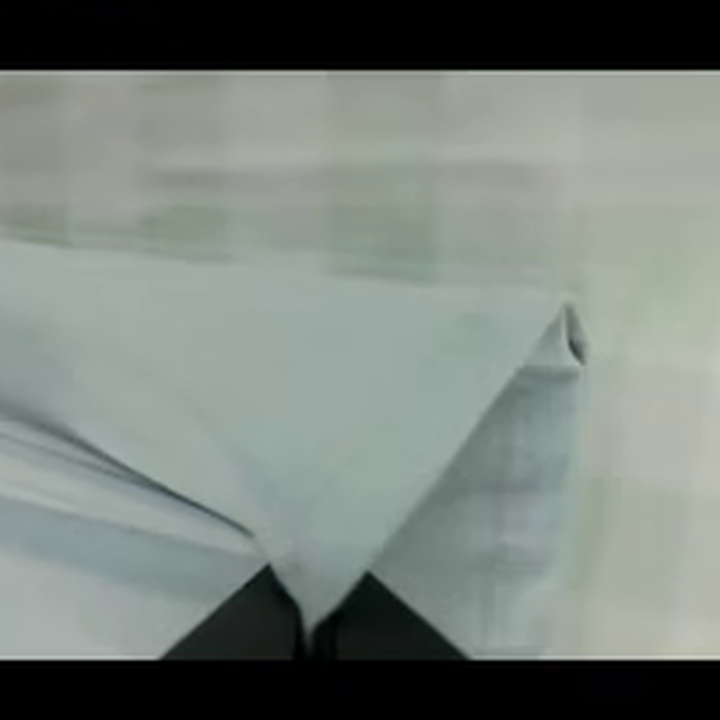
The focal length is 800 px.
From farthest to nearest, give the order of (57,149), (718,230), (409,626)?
(57,149) → (718,230) → (409,626)

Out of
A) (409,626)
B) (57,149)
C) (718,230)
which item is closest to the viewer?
(409,626)

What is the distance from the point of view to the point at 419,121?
0.249 metres

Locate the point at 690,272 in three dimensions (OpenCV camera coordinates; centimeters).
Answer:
(8.7, -2.3, 22.2)

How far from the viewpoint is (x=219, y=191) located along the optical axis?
28.6 centimetres

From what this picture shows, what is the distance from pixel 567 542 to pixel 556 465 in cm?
2.5

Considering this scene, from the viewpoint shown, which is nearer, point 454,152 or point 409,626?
point 409,626

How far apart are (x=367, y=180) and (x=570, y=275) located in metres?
0.071

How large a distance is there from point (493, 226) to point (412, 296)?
0.112ft

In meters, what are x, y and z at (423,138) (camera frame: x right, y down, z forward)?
(0.019, -0.067, 0.249)

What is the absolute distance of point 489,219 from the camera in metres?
0.244

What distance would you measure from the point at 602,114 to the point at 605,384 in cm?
7.4

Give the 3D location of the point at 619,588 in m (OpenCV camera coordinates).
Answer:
(0.079, 0.070, 0.248)

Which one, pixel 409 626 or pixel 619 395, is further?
pixel 619 395

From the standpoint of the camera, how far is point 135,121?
0.299m

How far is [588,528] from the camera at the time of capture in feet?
0.817

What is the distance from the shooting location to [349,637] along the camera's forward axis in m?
0.143

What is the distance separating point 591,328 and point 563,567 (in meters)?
0.076

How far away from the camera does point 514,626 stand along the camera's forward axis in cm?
25.8

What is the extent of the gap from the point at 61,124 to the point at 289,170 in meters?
0.108

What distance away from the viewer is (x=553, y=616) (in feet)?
0.847

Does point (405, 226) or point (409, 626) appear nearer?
point (409, 626)

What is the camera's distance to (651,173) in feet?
0.726
